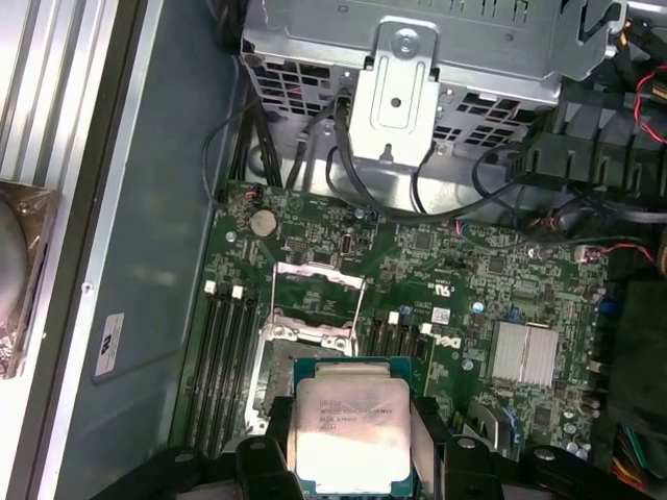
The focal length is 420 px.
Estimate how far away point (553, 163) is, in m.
0.24
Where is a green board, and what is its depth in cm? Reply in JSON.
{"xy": [424, 273], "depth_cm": 31.5}
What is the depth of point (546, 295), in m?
0.31
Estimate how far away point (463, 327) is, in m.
0.31
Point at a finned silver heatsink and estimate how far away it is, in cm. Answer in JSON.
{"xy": [524, 349], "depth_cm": 30.1}
